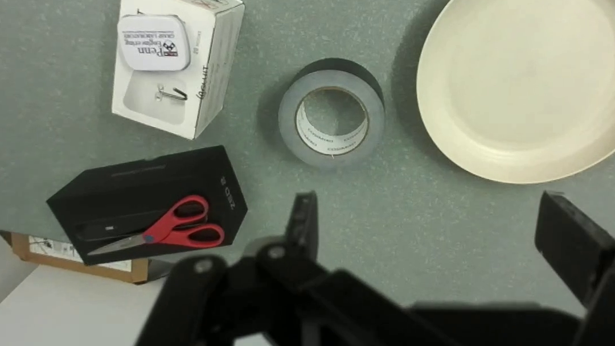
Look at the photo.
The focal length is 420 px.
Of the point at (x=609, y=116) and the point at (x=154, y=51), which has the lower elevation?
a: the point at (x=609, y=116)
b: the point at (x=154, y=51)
a
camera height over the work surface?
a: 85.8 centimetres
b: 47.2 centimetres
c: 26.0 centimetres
b
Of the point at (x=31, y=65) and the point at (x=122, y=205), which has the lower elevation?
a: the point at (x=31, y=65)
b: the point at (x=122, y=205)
a
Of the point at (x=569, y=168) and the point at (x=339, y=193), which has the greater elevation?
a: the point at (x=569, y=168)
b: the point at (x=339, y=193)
a
